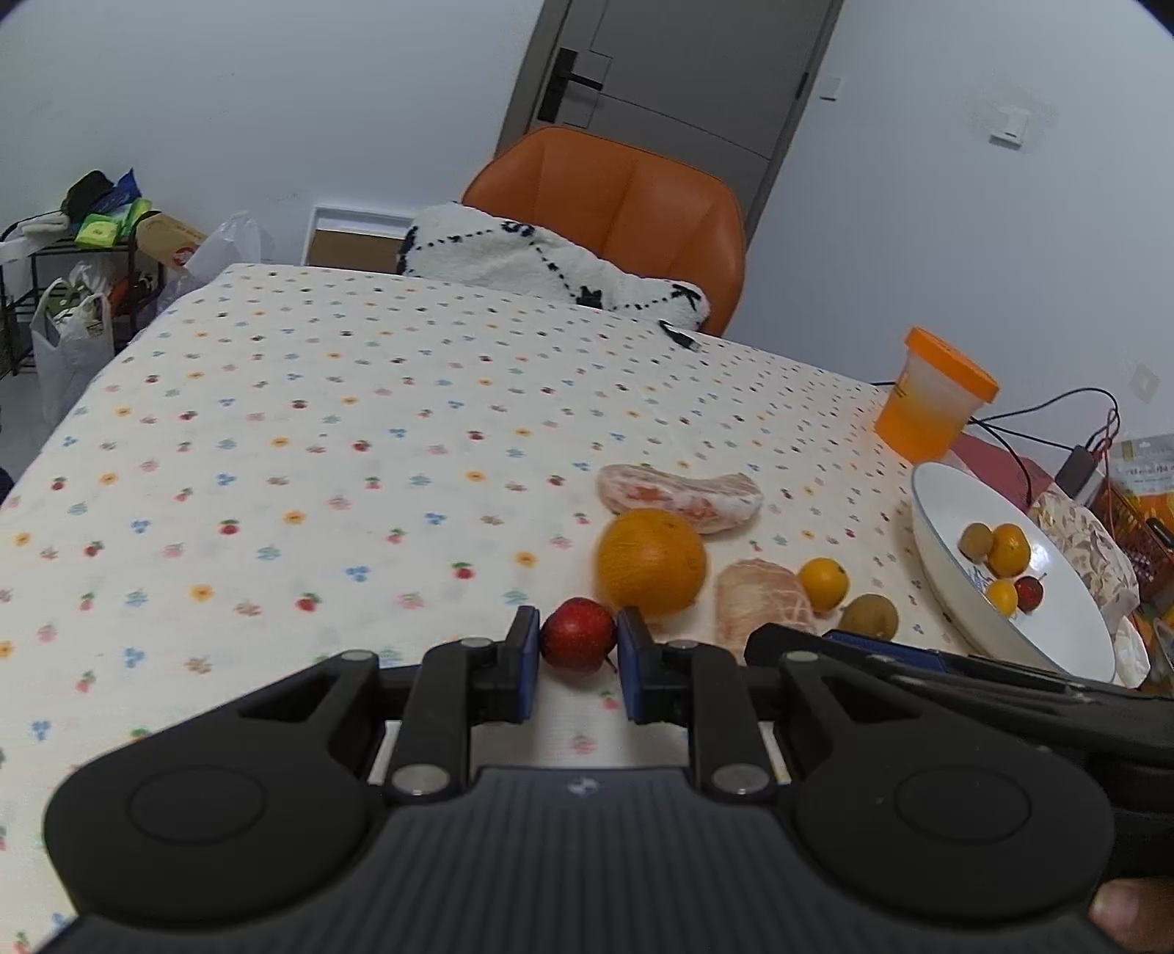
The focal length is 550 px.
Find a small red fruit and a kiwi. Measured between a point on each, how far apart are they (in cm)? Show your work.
Small red fruit: pixel (577, 641), depth ≈ 14.3 cm
Kiwi: pixel (870, 614), depth ≈ 20.5 cm
Offset across the image ≈ 12.5 cm
Depth offset = 20.5 − 14.3 = 6.2 cm
Distance = √(offset across the image² + depth offset²) = √(12.5² + 6.2²) = 14.0 cm
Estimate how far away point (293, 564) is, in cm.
16.6
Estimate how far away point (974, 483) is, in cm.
34.1
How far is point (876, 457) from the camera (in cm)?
40.4
